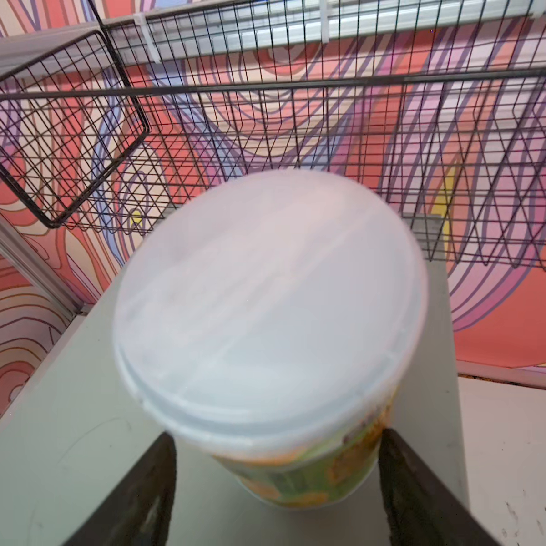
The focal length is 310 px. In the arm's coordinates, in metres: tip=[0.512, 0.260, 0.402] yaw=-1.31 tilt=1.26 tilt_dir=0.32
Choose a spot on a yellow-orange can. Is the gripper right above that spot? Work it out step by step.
Yellow-orange can: pixel (268, 307)
Going straight down, the gripper lands at: (268, 446)
Error right in the picture ≈ 0.008 m
Error up in the picture ≈ 0.011 m
Picture right, in the arm's axes = (cos(yaw), sin(yaw)) = (cos(-1.31), sin(-1.31)) = (0.258, -0.966)
Picture up, in the arm's axes = (-sin(yaw), cos(yaw)) = (0.966, 0.258)
Move = error right × picture right + error up × picture up = 0.008 × (0.258, -0.966) + 0.011 × (0.966, 0.258) = (0.013, -0.005) m
Target = tip + move = (0.512, 0.260) + (0.013, -0.005) = (0.525, 0.255) m
Length of the move = √(0.013² + (-0.005)²) = 0.014 m
Lined up (within 0.02 m)? 0.014 < 0.02, so yes
